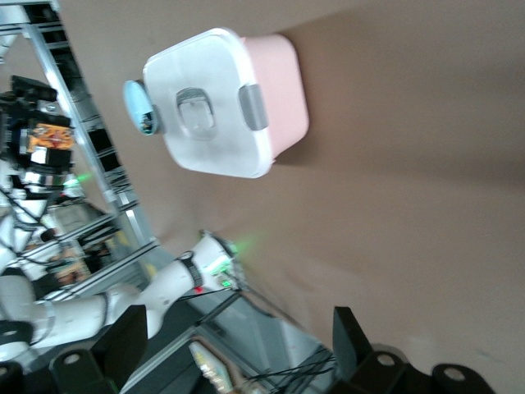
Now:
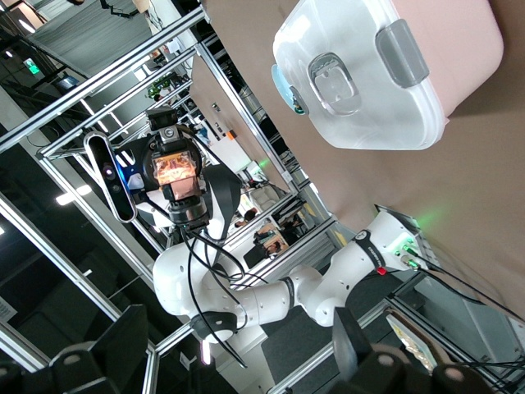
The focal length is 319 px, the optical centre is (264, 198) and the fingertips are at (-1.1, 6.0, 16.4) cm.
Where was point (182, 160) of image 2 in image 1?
[65, 134]
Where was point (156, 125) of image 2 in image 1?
[35, 95]
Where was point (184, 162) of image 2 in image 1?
[66, 137]
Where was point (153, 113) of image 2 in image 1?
[37, 85]
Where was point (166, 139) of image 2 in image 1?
[47, 111]
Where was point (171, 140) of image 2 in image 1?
[53, 114]
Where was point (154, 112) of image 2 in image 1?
[37, 84]
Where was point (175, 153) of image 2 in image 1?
[60, 126]
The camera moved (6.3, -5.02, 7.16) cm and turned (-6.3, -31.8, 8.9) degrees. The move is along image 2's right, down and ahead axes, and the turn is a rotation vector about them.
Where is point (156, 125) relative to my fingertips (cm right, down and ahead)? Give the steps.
In image 1: (35, 95)
Lens distortion: small
Without the rotation = (35, 95) rotated by (6.3, 31.8, -8.9) degrees = (226, 98)
Disparity in x = 226 − 156 = 70 px
Pixels from centre = 226 − 264 = -38 px
Depth = (focal length × move right − pixels from centre × move ahead) ÷ disparity = (319 × 6.3 − (-38) × 7.16) ÷ 70 = (2009.7 − (-272.08)) ÷ 70 = 2281.78 ÷ 70 = 32.6 cm
Right of the camera ≈ -11.2 cm
Down from the camera ≈ -7.5 cm
Offset = (right, down, depth) − fingertips = (-11.2, -7.5, 32.6) − (-1.1, 6.0, 16.4) = (-10.1, -13.5, 16.2) cm
Between the fingers? no
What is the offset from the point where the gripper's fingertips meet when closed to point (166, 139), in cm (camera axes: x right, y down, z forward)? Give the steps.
In image 1: (47, 111)
Lens distortion: small
Without the rotation = (47, 111) rotated by (6.3, 31.8, -8.9) degrees = (236, 108)
Disparity in x = 236 − 166 = 70 px
Pixels from centre = 236 − 264 = -28 px
Depth = (focal length × move right − pixels from centre × move ahead) ÷ disparity = (319 × 6.3 − (-28) × 7.16) ÷ 70 = (2009.7 − (-200.48)) ÷ 70 = 2210.18 ÷ 70 = 31.6 cm
Right of the camera = (x − centre x) × depth ÷ focal length = (166 − 264) × 31.6 ÷ 319 = -9.7 cm
Down from the camera = (y − centre y) × depth ÷ focal length = (139 − 198) × 31.6 ÷ 319 = -5.8 cm
Offset = (right, down, depth) − fingertips = (-9.7, -5.8, 31.6) − (-1.1, 6.0, 16.4) = (-8.6, -11.8, 15.2) cm
Between the fingers? no
